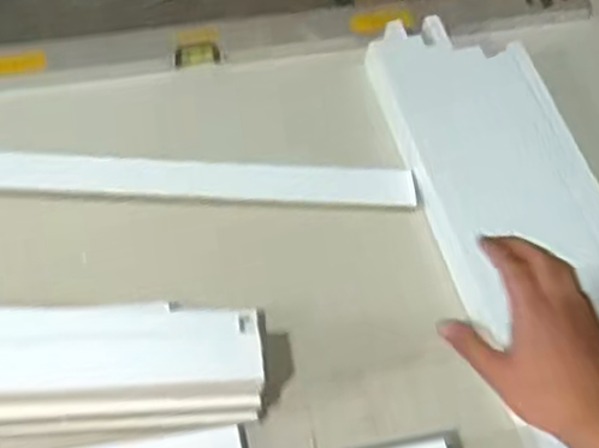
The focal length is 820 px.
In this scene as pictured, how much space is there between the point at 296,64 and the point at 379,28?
11.2 cm

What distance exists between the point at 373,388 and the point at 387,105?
0.330 m

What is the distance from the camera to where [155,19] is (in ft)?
6.349

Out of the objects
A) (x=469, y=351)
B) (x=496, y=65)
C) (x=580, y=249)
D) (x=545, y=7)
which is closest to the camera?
(x=469, y=351)

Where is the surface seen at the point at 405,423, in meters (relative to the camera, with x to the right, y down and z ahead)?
(0.101, 0.191, 0.810)

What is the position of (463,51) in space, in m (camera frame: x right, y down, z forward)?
(0.189, -0.202, 0.961)

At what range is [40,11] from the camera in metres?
1.961

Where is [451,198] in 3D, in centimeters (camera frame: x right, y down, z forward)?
(16.4, -2.8, 90.8)

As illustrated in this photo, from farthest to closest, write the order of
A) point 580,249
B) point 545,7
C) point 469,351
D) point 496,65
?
point 545,7
point 496,65
point 580,249
point 469,351

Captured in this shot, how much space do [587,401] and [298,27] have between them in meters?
0.573

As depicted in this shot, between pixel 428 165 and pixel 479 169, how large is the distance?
0.180 feet

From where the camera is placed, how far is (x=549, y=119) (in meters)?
0.925

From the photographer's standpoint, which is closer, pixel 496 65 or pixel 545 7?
pixel 496 65

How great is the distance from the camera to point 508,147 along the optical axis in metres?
0.921

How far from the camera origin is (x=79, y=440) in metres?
0.759

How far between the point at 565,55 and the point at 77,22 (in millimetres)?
1274

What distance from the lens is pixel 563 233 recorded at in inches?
34.41

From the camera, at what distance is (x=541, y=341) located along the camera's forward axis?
2.166 ft

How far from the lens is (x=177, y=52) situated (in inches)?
37.56

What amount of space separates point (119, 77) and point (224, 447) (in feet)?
1.459

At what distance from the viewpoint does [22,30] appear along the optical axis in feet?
6.365

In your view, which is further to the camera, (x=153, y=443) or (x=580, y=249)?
(x=580, y=249)

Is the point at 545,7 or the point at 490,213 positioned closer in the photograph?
the point at 490,213
